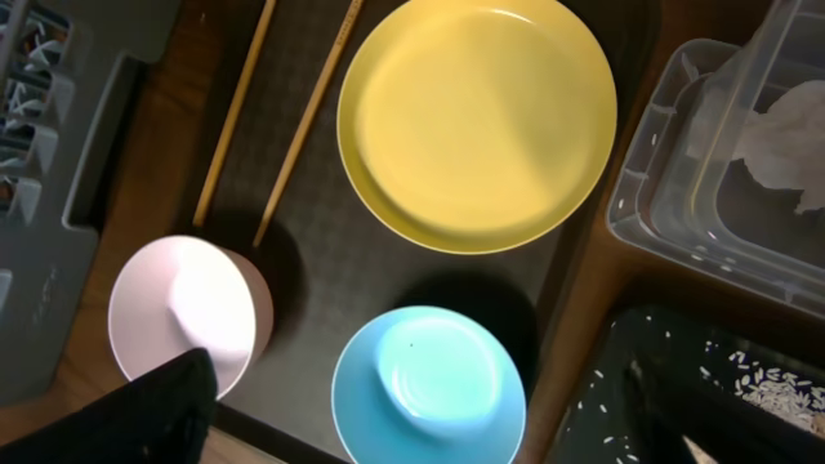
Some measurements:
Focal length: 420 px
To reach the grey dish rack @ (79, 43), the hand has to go left.
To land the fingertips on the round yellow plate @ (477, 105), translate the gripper 0.05 metres to the right, 0.03 metres up and 0.24 metres forward.
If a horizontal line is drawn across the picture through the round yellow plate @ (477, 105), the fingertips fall below it.
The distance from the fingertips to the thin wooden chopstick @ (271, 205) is 0.26 metres.
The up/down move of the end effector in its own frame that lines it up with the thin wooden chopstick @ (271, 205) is 0.05 metres down.
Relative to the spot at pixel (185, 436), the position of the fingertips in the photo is higher.
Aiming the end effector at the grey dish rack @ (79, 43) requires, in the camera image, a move up.
